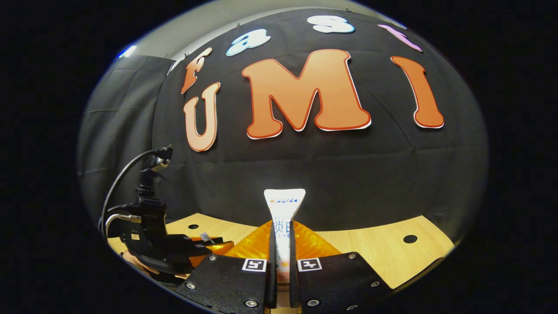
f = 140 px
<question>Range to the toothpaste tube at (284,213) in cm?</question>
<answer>I'd say 14.2 cm.</answer>
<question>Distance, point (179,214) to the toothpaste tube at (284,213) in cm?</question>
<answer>84.2 cm or so.</answer>
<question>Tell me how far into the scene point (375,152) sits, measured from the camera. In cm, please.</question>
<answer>Its depth is about 30.6 cm.</answer>
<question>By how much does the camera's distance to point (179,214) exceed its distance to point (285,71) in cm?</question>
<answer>Roughly 28.2 cm.</answer>
